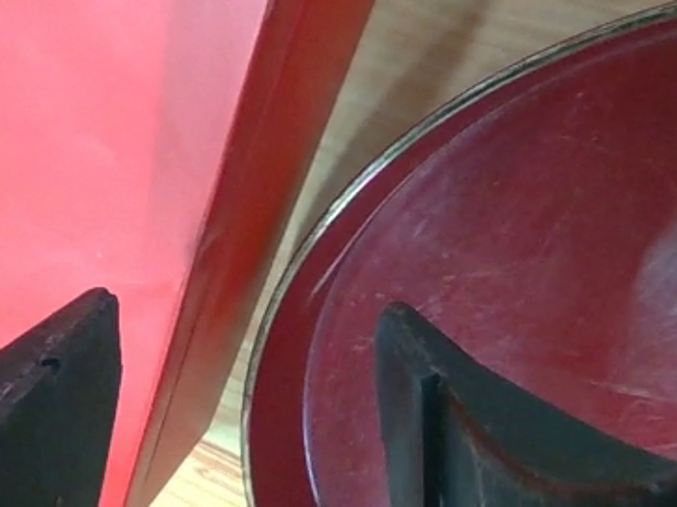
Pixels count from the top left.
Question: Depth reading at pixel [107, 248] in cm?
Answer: 17.1

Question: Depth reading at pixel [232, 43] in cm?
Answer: 13.9

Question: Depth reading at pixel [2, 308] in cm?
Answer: 19.1

